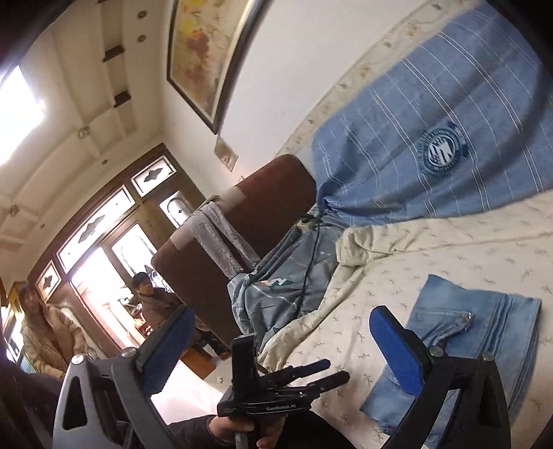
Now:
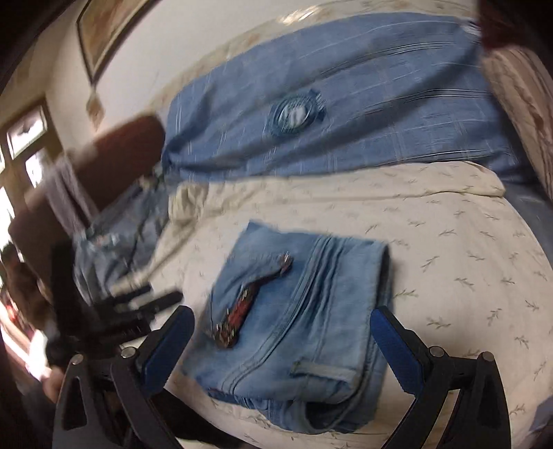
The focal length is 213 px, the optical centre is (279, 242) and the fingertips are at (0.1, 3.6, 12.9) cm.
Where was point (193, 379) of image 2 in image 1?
[371, 417]
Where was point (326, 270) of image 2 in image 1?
[497, 327]
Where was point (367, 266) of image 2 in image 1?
[527, 323]
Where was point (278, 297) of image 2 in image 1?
[461, 351]
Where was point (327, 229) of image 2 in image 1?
[492, 277]
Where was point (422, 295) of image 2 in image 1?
out of view
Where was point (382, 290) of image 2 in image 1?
[532, 341]
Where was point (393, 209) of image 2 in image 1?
[541, 250]
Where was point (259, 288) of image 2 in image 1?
[446, 343]
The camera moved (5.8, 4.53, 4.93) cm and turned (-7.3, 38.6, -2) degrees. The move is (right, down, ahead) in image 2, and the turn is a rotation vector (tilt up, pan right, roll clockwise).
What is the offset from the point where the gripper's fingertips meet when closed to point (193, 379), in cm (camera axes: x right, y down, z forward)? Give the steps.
In image 1: (371, 417)
Lens distortion: too large to triangulate
Depth: about 21.7 cm
Right of the camera: about -11.2 cm
Down from the camera: about 17.7 cm
From the fingertips = (right, down, depth) - fingertips = (-11.2, 17.7, 21.7) - (0.1, 3.6, 12.9) = (-11.3, 14.1, 8.8) cm
Between the fingers? no
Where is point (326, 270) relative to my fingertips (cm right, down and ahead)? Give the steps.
In image 1: (497, 327)
Lens distortion: too large to triangulate
Depth: about 19.5 cm
Right of the camera = (x - centre x) * depth / focal length = (326 - 279) * 19.5 / 213 = 4.3 cm
Down from the camera = (y - centre y) * depth / focal length = (270 - 242) * 19.5 / 213 = 2.6 cm
From the fingertips = (right, down, depth) - fingertips = (4.3, 2.6, 19.5) - (0.1, 3.6, 12.9) = (4.2, -1.0, 6.6) cm
Between the fingers? no
